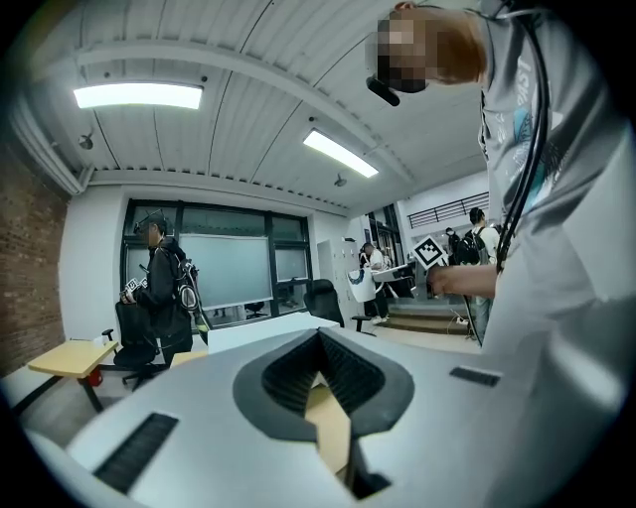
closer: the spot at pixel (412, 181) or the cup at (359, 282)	The cup at (359, 282)
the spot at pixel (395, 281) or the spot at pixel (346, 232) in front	The spot at pixel (395, 281)
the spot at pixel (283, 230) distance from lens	3.36 meters
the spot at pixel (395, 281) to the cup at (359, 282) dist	0.10 meters
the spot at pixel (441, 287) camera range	0.30 meters
